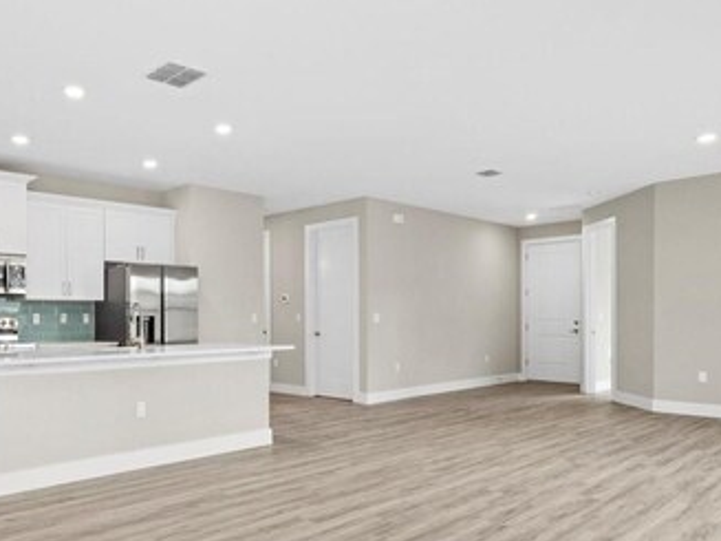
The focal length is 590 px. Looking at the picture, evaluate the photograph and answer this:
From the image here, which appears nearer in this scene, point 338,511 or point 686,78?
point 338,511

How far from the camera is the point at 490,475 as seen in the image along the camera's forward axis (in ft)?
15.0

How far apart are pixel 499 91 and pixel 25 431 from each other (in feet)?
13.9

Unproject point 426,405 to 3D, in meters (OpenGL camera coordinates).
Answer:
(0.84, -1.87, -8.20)

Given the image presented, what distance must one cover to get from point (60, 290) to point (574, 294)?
27.9 feet

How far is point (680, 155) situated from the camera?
6931 millimetres

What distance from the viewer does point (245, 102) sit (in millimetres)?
4655

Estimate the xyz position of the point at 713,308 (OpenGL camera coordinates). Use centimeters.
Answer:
(402, -50, -774)

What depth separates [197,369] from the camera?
4873mm

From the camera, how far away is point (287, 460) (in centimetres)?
478

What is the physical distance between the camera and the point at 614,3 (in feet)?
11.7

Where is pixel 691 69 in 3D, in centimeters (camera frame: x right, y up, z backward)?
(217, 133, -461)

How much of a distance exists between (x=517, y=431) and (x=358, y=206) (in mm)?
3754

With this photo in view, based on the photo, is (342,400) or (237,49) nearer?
(237,49)

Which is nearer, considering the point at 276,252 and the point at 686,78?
the point at 686,78

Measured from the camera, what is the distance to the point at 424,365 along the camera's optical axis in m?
9.33

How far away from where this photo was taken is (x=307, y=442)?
5.53 m

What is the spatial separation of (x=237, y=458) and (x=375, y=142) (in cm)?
327

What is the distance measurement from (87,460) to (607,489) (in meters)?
3.74

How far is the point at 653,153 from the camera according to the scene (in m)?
6.82

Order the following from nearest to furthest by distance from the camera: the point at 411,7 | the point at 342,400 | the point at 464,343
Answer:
the point at 411,7, the point at 342,400, the point at 464,343

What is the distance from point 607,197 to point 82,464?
7797 millimetres

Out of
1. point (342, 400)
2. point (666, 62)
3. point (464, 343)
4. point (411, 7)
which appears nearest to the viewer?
point (411, 7)
